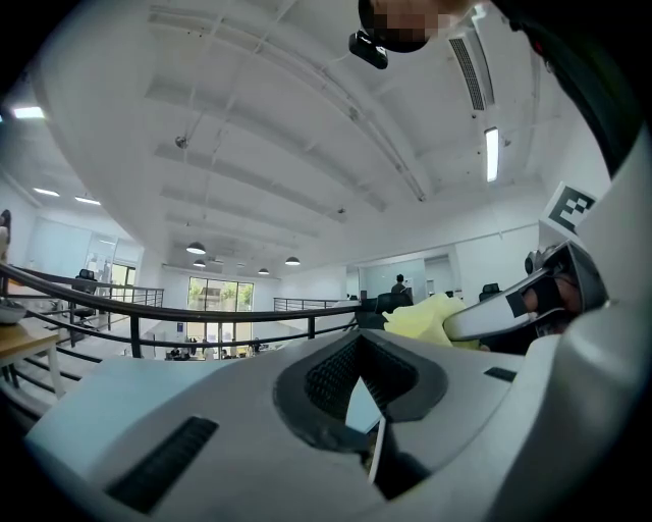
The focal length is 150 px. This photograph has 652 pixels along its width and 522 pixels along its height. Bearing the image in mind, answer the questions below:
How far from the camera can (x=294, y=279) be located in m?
6.979

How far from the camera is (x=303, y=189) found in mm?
3982

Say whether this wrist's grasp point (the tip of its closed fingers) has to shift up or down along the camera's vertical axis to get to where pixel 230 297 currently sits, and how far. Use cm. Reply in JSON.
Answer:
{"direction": "down", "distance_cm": 182.8}

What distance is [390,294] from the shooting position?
133.7cm

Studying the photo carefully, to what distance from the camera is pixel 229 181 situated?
3346 mm

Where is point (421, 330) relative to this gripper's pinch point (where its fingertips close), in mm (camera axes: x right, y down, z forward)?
(84, 17, 10)

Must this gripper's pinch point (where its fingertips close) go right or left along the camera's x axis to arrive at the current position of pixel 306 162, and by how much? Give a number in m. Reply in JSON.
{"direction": "left", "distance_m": 0.333}

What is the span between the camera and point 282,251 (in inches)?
276.42

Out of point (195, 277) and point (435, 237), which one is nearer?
point (435, 237)

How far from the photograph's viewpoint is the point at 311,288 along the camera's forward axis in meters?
6.406

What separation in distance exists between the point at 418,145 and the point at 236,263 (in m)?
7.693

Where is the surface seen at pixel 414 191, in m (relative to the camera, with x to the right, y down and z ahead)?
(2.291, -1.625, 3.331)

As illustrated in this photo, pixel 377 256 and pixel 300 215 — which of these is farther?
pixel 300 215

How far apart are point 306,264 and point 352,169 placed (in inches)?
175.10

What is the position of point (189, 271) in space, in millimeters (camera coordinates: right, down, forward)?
(-5935, 709, 5575)

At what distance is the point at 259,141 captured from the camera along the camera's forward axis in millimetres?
2422

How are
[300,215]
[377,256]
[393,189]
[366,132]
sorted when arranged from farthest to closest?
[300,215] → [377,256] → [393,189] → [366,132]

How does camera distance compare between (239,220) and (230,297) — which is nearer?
(239,220)

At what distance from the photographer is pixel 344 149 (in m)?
2.656

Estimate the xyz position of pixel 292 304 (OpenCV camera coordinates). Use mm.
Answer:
(-1321, 2155, 6556)

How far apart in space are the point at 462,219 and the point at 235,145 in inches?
207.50

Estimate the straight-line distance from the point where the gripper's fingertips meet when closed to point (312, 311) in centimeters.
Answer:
149.2

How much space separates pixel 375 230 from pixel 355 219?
3.151 ft

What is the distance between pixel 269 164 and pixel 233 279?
547.1cm

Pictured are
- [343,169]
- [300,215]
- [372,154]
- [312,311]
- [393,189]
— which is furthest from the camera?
[300,215]

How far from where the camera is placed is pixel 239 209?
4.506 metres

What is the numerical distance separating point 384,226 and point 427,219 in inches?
50.24
